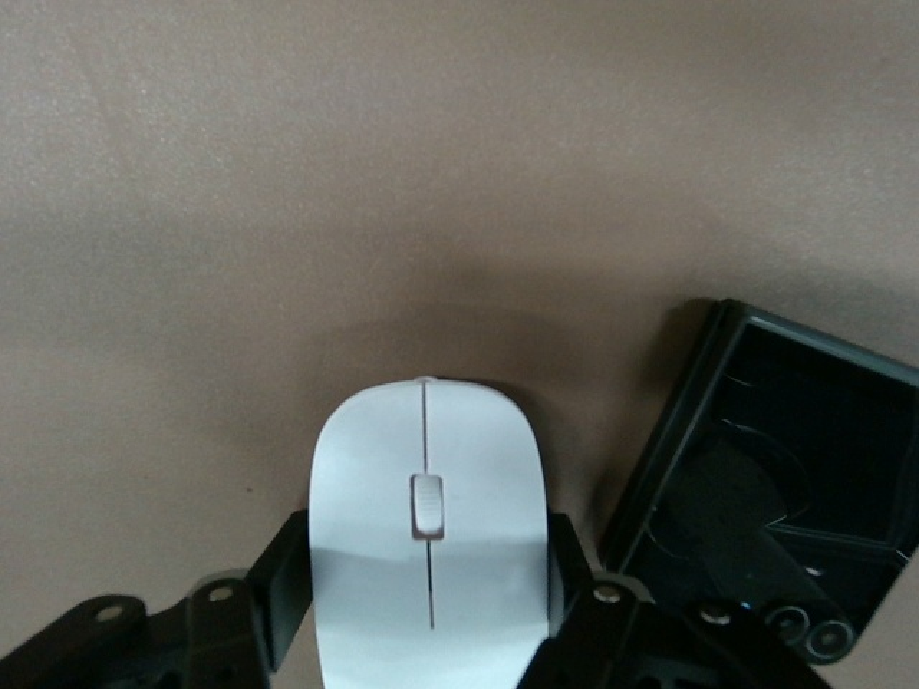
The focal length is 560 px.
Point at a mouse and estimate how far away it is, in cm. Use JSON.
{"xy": [428, 523], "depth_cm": 13.2}
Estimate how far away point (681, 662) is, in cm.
10.2
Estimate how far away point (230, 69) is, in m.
0.122
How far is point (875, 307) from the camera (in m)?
0.140
